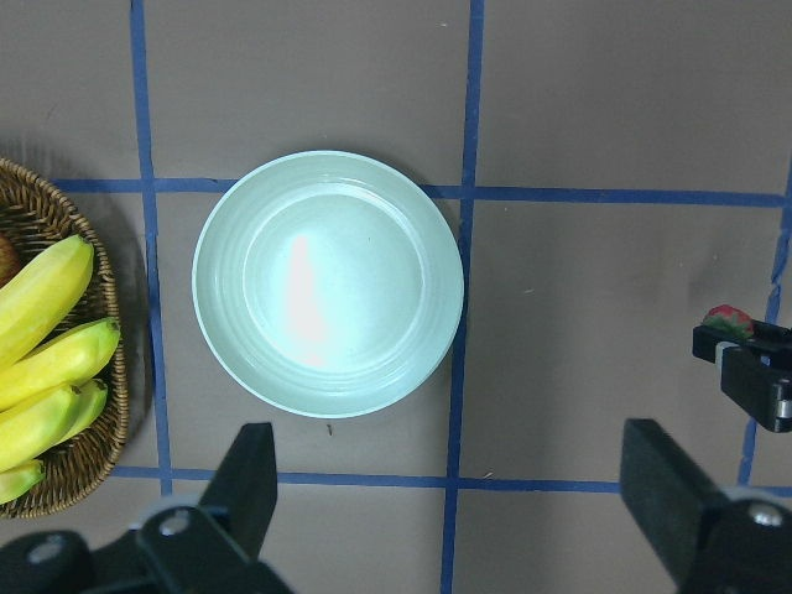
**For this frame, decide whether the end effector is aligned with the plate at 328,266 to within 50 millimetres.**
no

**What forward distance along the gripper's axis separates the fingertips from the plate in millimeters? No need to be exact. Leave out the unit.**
280

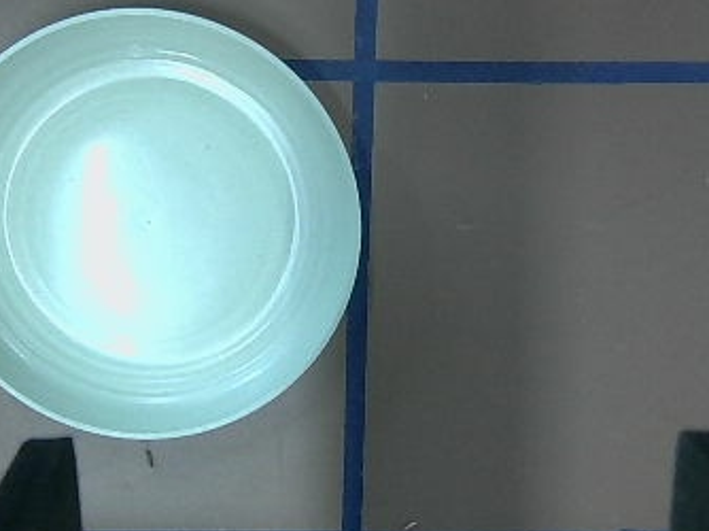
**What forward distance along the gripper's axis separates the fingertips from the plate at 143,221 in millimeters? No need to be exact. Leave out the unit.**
304

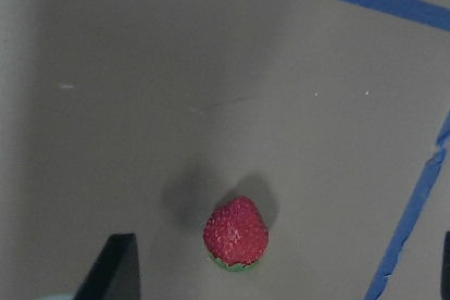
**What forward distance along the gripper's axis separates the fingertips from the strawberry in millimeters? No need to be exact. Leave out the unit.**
84

